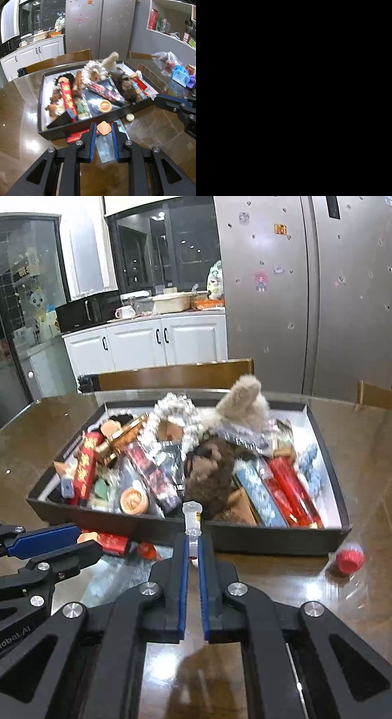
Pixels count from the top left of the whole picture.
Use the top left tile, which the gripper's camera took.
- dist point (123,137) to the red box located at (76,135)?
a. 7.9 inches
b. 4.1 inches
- b. 4.1 inches
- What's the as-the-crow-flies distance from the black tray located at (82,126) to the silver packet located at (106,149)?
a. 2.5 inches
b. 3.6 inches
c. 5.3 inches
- a. 2.5 inches
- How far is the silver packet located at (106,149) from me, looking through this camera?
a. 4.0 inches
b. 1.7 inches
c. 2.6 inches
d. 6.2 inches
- d. 6.2 inches
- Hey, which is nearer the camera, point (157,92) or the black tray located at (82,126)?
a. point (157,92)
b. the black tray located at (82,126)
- b. the black tray located at (82,126)
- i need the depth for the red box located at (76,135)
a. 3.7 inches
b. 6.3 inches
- b. 6.3 inches
